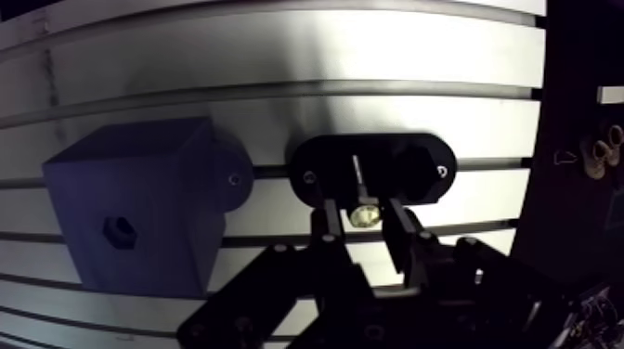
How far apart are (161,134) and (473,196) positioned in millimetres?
202

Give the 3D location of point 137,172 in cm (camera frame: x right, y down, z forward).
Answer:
(-6.9, -0.3, 14.1)

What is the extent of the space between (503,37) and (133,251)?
24.3 cm

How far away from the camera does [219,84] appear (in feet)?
0.639

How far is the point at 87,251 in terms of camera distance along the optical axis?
157 millimetres

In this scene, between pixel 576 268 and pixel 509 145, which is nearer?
pixel 509 145

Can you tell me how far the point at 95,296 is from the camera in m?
0.260

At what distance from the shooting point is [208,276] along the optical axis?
177 mm

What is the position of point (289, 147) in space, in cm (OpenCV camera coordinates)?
(-0.6, -1.8, 21.1)

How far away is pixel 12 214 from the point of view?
228 mm

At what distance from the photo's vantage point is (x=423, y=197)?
187 millimetres

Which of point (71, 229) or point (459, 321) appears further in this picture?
point (71, 229)

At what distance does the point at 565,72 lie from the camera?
1116mm

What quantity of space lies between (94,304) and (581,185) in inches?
73.48

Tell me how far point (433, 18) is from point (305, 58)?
7.9cm

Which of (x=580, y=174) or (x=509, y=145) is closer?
(x=509, y=145)

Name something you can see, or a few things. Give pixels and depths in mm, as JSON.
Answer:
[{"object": "black oval holder", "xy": [409, 170], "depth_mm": 192}, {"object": "dark blue block", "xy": [129, 223], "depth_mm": 151}, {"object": "bolt", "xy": [363, 213], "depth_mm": 173}]

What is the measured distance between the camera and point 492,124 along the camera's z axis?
20.6 centimetres
